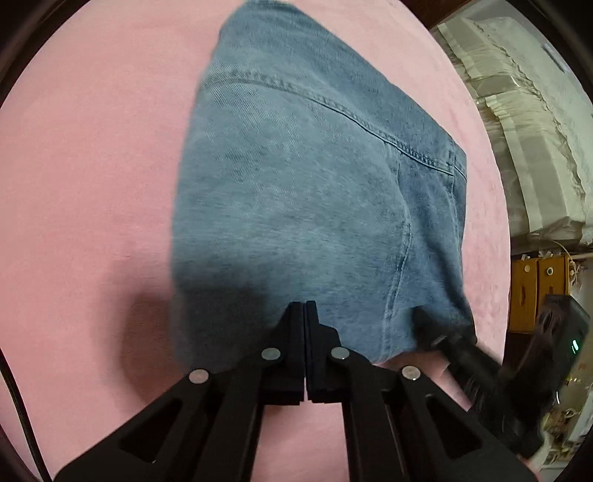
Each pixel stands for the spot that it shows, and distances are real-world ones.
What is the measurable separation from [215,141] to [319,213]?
79 mm

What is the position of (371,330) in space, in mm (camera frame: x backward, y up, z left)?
(-159, -59, -57)

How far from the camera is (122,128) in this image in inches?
4.75

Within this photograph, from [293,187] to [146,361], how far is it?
0.492 ft

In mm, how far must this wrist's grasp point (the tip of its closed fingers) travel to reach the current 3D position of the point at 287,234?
45

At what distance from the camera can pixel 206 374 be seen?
0.065 meters

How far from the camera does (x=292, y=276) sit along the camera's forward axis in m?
0.135

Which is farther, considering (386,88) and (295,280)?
(386,88)

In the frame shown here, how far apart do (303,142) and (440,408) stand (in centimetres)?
15.4

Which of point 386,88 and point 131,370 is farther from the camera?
point 386,88

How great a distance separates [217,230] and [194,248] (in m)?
0.017

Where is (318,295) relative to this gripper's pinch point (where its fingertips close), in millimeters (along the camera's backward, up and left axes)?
(-10, 8, -15)

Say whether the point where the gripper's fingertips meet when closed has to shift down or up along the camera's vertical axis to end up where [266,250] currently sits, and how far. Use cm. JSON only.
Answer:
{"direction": "up", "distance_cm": 3.6}

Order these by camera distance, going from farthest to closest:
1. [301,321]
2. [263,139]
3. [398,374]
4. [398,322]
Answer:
[398,322] → [263,139] → [301,321] → [398,374]

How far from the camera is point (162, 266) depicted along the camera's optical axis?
0.129 meters

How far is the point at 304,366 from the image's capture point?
7.2cm

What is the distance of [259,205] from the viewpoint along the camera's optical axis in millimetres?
129

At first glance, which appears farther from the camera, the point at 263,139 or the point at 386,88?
the point at 386,88

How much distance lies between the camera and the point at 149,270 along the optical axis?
125 mm

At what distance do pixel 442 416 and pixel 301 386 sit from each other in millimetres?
47

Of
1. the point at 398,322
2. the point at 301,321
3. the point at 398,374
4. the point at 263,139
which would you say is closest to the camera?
the point at 398,374

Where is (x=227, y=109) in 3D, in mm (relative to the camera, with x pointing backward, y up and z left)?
(-120, 90, 43)

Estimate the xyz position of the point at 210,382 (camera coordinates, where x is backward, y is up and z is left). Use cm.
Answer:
(-6.2, -4.2, 2.8)

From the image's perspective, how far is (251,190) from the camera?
0.128 m

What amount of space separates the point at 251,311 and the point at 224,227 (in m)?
0.050

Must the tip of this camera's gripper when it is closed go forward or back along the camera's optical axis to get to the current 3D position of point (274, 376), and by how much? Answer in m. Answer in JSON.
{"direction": "back", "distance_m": 0.064}

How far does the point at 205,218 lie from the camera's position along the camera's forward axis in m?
0.122
